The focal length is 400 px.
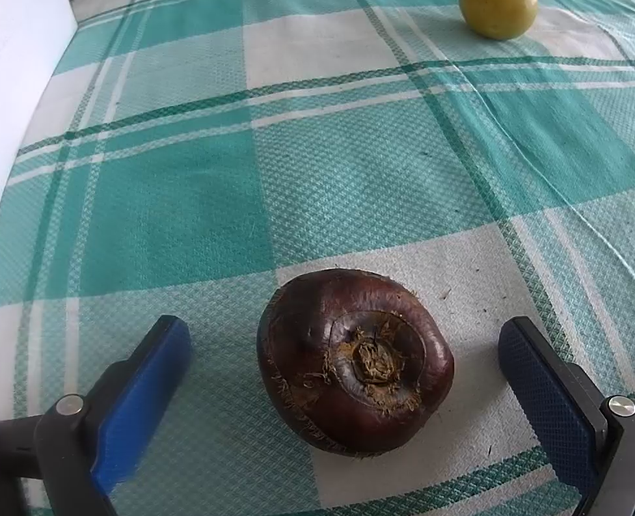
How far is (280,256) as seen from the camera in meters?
0.132

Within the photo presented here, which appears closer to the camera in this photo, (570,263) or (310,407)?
(310,407)

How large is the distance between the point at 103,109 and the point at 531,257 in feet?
0.700

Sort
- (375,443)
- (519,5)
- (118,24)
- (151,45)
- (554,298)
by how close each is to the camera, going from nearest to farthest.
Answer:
1. (375,443)
2. (554,298)
3. (519,5)
4. (151,45)
5. (118,24)

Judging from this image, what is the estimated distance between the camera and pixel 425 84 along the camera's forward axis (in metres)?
0.172

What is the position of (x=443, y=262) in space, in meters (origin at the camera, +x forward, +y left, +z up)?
(0.126, -0.041, -0.002)

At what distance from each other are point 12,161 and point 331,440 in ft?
0.691

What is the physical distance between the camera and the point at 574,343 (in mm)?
106

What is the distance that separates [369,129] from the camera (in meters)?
0.159

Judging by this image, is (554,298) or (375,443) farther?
(554,298)

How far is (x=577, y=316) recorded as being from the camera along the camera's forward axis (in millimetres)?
111

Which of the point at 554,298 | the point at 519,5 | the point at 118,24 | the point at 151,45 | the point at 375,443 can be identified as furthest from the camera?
the point at 118,24

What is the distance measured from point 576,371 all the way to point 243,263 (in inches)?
4.06

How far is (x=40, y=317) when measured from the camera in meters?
0.123

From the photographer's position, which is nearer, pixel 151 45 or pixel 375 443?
pixel 375 443

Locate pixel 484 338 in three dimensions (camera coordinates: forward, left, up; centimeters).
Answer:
(11.2, -4.9, -2.5)

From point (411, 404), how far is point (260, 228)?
0.262 feet

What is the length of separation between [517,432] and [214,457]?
84 millimetres

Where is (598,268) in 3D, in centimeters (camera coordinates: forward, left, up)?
(11.9, -10.0, -0.7)

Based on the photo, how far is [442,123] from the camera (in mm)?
159

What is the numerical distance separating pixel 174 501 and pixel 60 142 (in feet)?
0.578

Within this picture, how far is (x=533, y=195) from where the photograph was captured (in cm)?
13.7

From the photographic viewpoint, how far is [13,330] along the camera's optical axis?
0.395 feet
